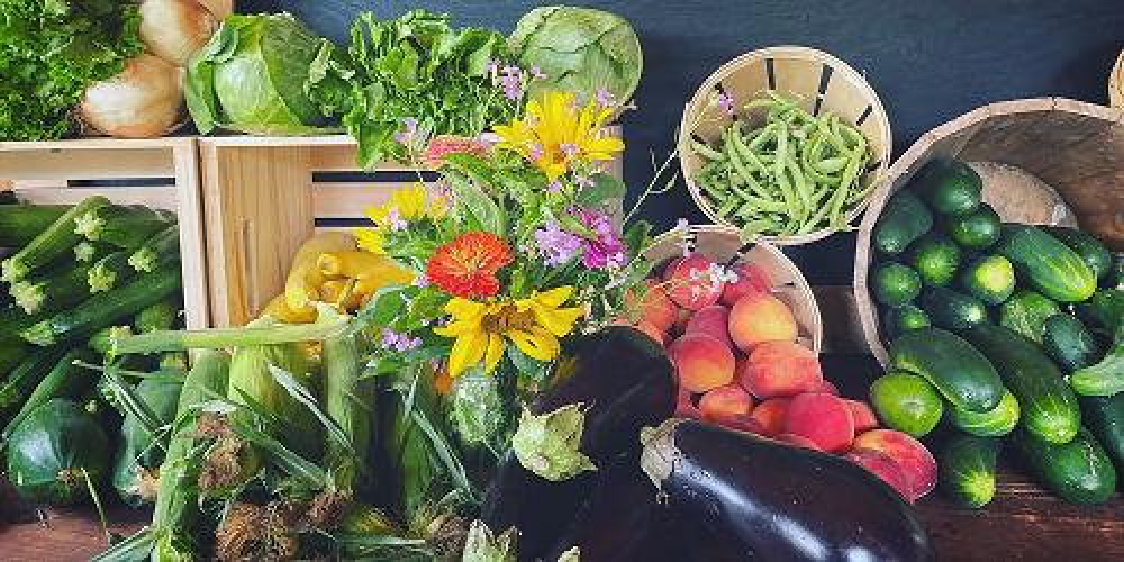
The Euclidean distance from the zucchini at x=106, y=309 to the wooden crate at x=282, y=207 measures 230 mm.
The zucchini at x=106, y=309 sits 1177 mm from the camera.
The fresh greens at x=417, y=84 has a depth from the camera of 1106 mm.
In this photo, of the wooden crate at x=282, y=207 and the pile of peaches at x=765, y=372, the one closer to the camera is the pile of peaches.
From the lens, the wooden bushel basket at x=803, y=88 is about 1233 mm away.
